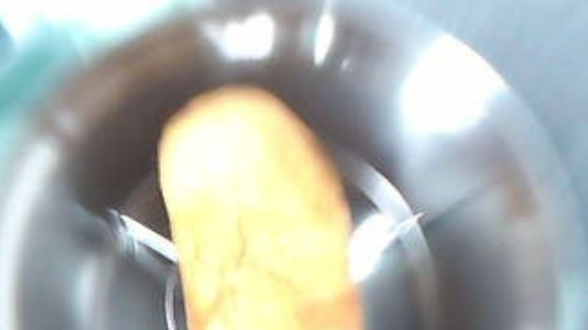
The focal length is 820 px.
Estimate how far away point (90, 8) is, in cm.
28.4
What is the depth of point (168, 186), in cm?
22.7
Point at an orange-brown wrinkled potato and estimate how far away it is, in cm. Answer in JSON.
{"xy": [258, 214], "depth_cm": 21.8}
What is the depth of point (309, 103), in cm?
24.5
